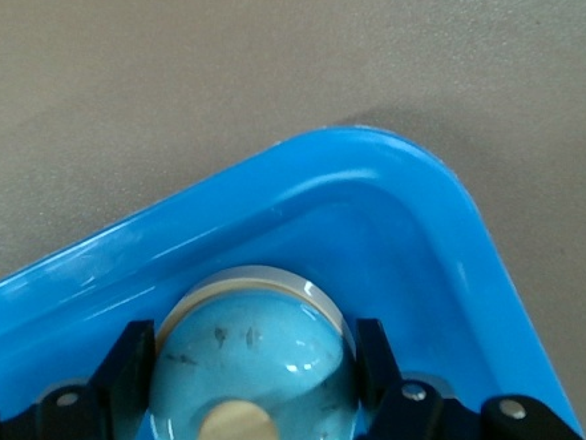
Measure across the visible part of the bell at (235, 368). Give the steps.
Physical size ≈ 5.2 cm
Edge pixels: (154, 368), (354, 368)
Size in pixels = 354 − 154 = 200 px
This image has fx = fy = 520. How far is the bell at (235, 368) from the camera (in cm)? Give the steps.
Distance from the camera = focal length × physical size ÷ size in pixels = 520 × 5.2 ÷ 200 = 13.5 cm
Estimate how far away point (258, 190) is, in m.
0.133
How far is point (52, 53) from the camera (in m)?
0.169
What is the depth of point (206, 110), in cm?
16.7
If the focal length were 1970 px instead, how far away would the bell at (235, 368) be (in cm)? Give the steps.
Distance from the camera = focal length × physical size ÷ size in pixels = 1970 × 5.2 ÷ 200 = 51.2 cm
